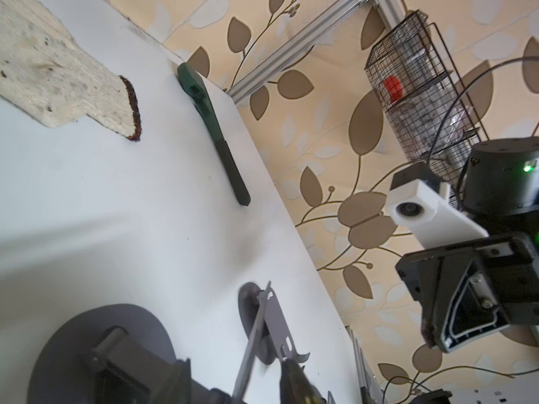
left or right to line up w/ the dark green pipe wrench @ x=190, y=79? left
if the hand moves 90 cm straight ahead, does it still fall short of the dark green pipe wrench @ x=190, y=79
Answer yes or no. no
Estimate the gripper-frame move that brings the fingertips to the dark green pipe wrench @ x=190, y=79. left: 7.0 cm, up: 10.1 cm, forward: 37.8 cm
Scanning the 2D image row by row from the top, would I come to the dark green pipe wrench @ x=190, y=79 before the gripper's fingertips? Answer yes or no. yes
